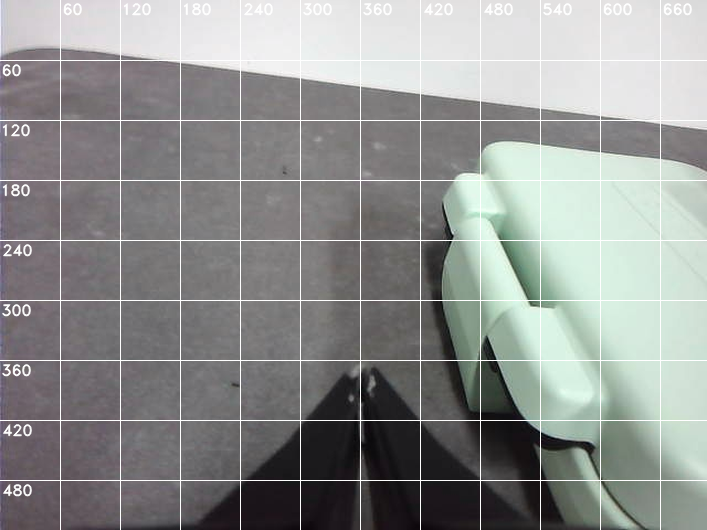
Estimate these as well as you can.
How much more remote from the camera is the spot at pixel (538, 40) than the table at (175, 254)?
The spot at pixel (538, 40) is 330 mm farther back.
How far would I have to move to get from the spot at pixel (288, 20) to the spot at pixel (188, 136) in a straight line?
Approximately 251 mm.
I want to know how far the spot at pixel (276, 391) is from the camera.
The depth is 251 mm.
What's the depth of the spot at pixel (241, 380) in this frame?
Roughly 253 mm from the viewpoint.
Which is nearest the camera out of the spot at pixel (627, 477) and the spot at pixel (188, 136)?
That would be the spot at pixel (627, 477).
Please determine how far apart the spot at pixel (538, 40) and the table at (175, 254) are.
They're about 560 mm apart.
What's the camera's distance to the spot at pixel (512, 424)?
Its depth is about 254 mm.
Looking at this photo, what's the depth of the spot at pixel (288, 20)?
The spot at pixel (288, 20) sits about 629 mm away.
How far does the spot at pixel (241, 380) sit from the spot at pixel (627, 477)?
I'd say 173 mm.
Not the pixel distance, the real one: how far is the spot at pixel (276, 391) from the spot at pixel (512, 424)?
Around 120 mm, point to point.
